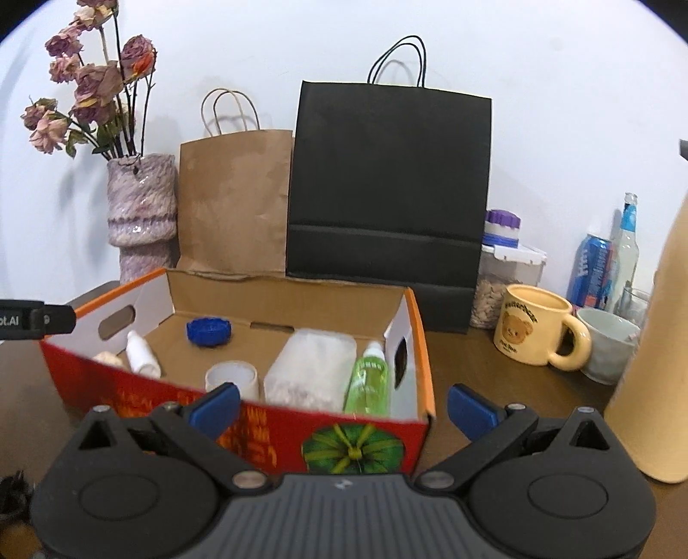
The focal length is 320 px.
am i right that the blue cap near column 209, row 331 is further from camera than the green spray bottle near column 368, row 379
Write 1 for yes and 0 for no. 1
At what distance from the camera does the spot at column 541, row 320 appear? 33.0 centimetres
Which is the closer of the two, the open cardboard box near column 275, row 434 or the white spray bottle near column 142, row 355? the open cardboard box
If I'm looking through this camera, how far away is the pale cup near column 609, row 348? 28.1 centimetres
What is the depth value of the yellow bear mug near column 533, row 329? 33.7 centimetres
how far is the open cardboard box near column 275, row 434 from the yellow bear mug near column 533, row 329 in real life 31.8 centimetres
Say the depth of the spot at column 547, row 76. 36.9 centimetres
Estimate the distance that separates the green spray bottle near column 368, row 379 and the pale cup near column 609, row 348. 29.4 centimetres
